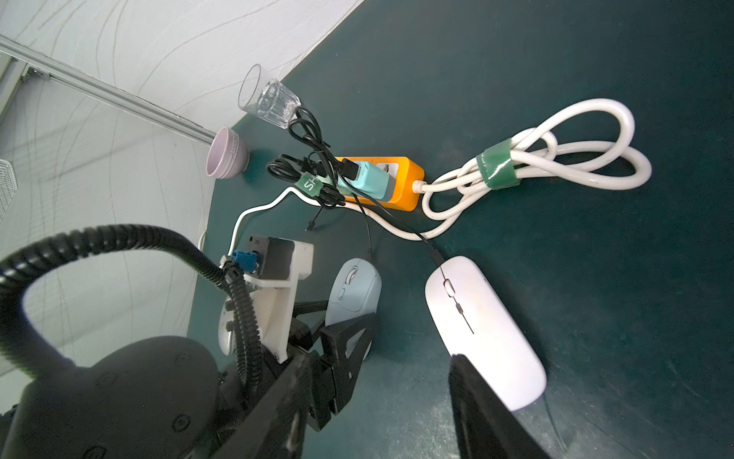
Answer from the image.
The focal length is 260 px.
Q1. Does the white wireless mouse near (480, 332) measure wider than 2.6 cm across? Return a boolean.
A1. True

